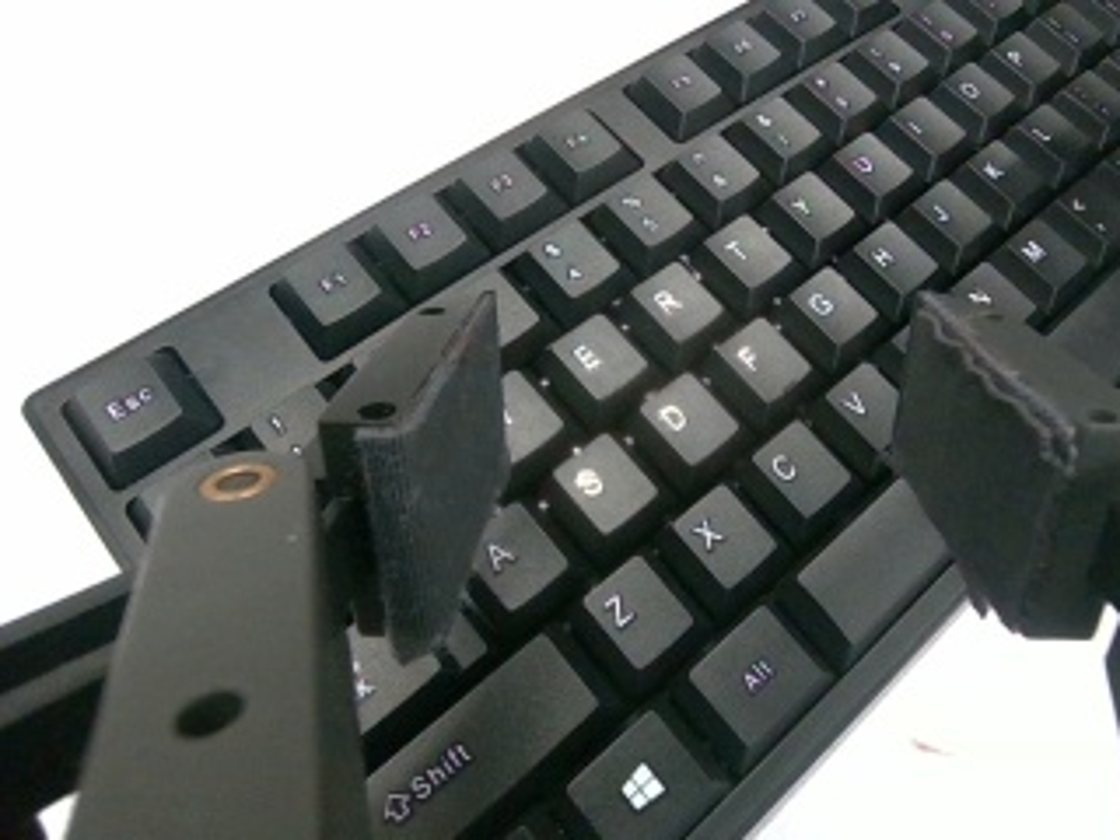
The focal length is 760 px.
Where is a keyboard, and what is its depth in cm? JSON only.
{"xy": [855, 155], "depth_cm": 16.1}
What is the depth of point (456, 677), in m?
0.11
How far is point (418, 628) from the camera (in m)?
0.08
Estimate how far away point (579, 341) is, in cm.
13.7
